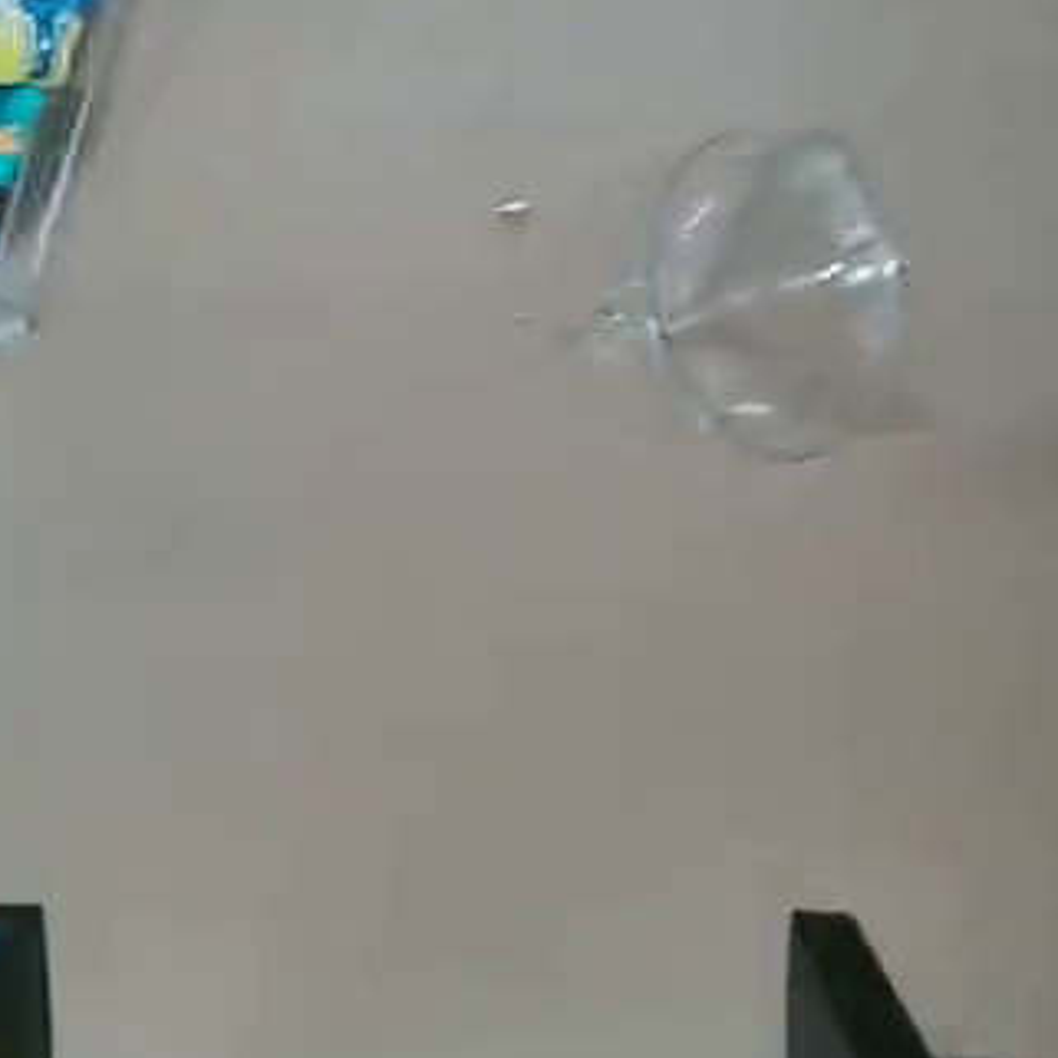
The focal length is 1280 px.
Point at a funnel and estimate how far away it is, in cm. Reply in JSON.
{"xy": [769, 298], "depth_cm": 47.8}
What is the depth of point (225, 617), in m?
0.628
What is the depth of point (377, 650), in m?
0.600
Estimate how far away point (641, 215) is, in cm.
48.7
